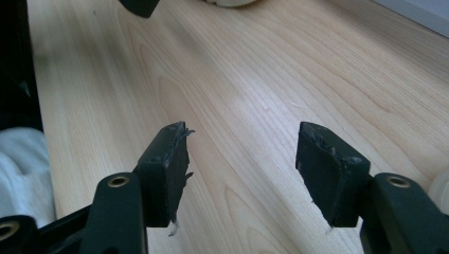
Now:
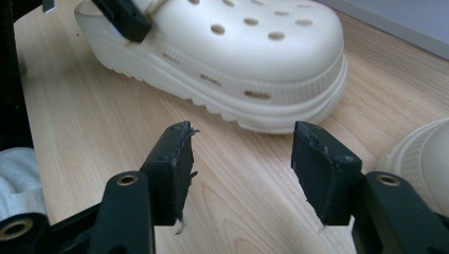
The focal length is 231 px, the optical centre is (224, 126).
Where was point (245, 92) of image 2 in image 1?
moved
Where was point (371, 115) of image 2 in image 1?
[419, 127]
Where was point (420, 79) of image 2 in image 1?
out of view
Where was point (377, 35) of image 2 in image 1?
[430, 37]
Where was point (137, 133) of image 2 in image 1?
[154, 124]
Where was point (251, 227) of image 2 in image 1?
[278, 238]
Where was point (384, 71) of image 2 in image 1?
[437, 78]
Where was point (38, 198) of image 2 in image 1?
[45, 182]
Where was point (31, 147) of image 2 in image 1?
[38, 130]
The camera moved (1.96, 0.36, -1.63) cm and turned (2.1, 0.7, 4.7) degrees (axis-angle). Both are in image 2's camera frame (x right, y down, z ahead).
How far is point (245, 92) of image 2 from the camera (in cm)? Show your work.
Same point in image 1: it moved, so can't triangulate
Estimated depth ~ 15.1 cm
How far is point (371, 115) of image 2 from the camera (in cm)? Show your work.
Same point in image 1: (419, 127)
Lens distortion: small
Without the rotation = (419, 127) rotated by (-2.1, -0.7, -4.7) degrees = (414, 120)
Parallax in x = 414 - 371 = 43 px
Pixels from centre = 414 - 224 = 190 px
Depth = (focal length * move right - pixels from centre * move ahead) / parallax = (231 * 1.96 - 190 * (-1.63)) / 43 = (452.76 - (-309.7)) / 43 = 762.46 / 43 = 17.7 cm
